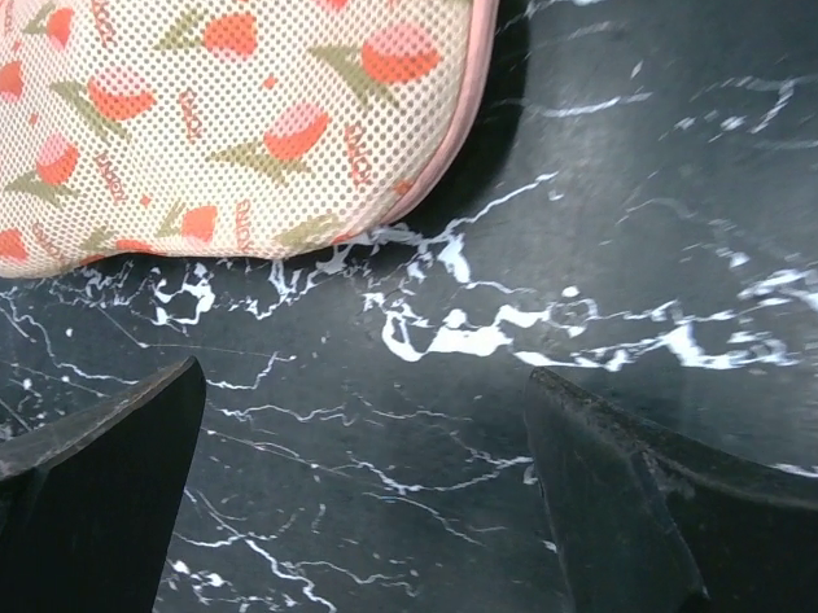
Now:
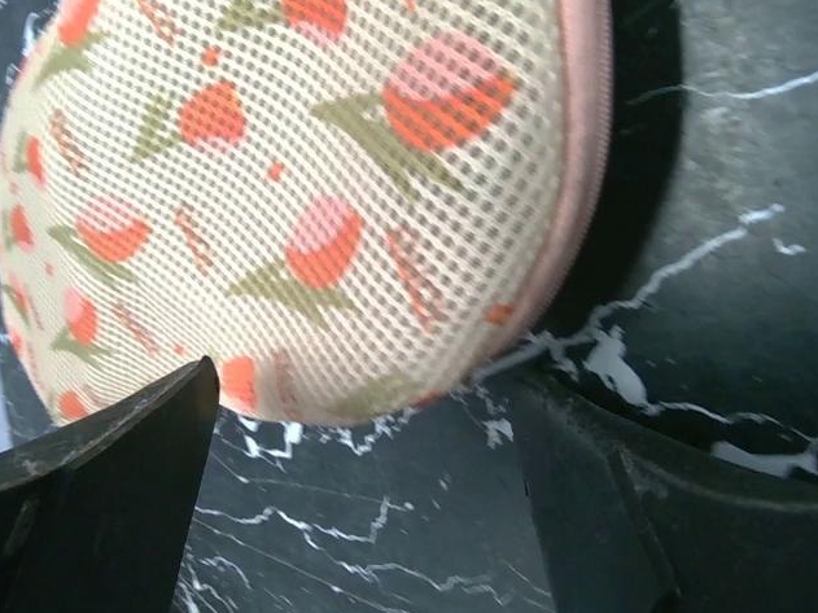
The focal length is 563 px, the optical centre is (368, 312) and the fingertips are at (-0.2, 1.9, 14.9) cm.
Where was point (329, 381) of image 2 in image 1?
[280, 218]
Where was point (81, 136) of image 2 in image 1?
[118, 18]
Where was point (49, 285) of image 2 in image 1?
[28, 133]
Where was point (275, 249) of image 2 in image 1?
[256, 133]
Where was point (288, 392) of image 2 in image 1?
[244, 227]
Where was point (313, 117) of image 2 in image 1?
[308, 53]
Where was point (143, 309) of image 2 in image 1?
[125, 162]
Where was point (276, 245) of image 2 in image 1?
[258, 131]
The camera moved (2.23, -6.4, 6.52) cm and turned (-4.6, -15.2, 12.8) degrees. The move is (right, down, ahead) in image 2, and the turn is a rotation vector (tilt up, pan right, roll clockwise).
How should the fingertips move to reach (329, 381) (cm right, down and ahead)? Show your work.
In image 1: (280, 218)
Lens distortion: small
Corrected for the turn = (280, 218) rotated by (4.6, 15.2, -12.8) degrees = (405, 178)
Parallax in y = 178 - 381 = -203 px
Pixels from centre = 178 - 312 = -134 px
Depth = (focal length × move down - pixels from centre × move ahead) / parallax = (563 × (-6.4) - (-134) × 6.52) / (-203) = (-3603.2 - (-873.68)) / (-203) = -2729.52 / (-203) = 13.4 cm
Right of the camera = (x - centre x) × depth / focal length = (329 - 368) × 13.4 / 563 = -0.9 cm
Down from the camera = (y - centre y) × depth / focal length = (381 - 312) × 13.4 / 563 = 1.6 cm
From the fingertips = (right, down, depth) - fingertips = (-0.9, 1.6, 13.4) - (-0.2, 1.9, 14.9) = (-0.7, -0.3, -1.5) cm
Between the fingers? maybe
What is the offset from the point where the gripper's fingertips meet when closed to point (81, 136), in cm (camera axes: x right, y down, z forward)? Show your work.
In image 1: (118, 18)
Lens distortion: small
Corrected for the turn = (118, 18) rotated by (4.6, 15.2, -12.8) degrees = (215, 33)
Parallax in x = 215 - 81 = 134 px
Pixels from centre = 215 - 368 = -153 px
Depth = (focal length × move right - pixels from centre × move ahead) / parallax = (563 × 2.23 - (-153) × 6.52) / 134 = (1255.49 - (-997.56)) / 134 = 2253.05 / 134 = 16.8 cm
Right of the camera = (x - centre x) × depth / focal length = (81 - 368) × 16.8 / 563 = -8.6 cm
Down from the camera = (y - centre y) × depth / focal length = (136 - 312) × 16.8 / 563 = -5.3 cm
From the fingertips = (right, down, depth) - fingertips = (-8.6, -5.3, 16.8) - (-0.2, 1.9, 14.9) = (-8.4, -7.2, 1.9) cm
Between the fingers? no
